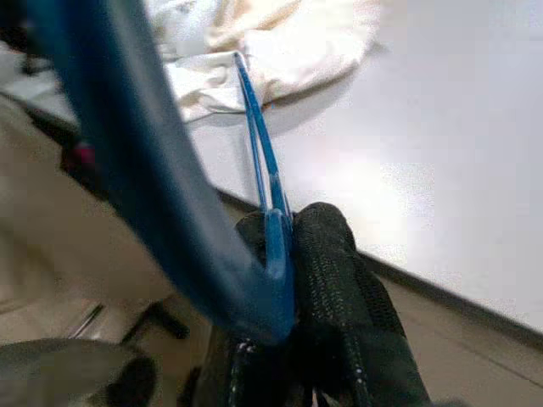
Relative to the camera, the spot at pixel x=440, y=192 sits at a depth of 18.8cm.
The segment joining the spot at pixel x=440, y=192 and the spot at pixel x=298, y=282 has a length of 15.3cm.
Checking the spot at pixel x=523, y=263 against the spot at pixel x=374, y=66, the one with less depth is the spot at pixel x=523, y=263.
Checking the spot at pixel x=298, y=282 against the spot at pixel x=281, y=214, the farther from the camera turns out to be the spot at pixel x=281, y=214.
Along the camera's viewing axis, the spot at pixel x=538, y=258 is 16.7cm out.
The real-world distance between the spot at pixel x=538, y=258 and the spot at pixel x=523, y=263 is approximately 0.9cm.
Relative to the camera, the spot at pixel x=293, y=306 sits at a depth of 6.3cm.
